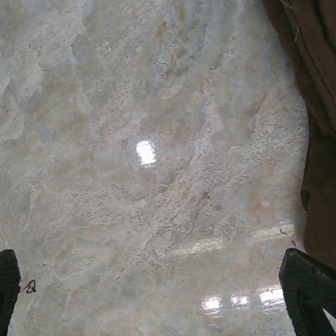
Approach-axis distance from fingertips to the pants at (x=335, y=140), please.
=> 0.10 metres
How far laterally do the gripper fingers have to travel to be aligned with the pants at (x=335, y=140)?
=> 0.12 metres to the right
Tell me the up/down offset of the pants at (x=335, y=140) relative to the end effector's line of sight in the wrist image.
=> 0.01 metres up
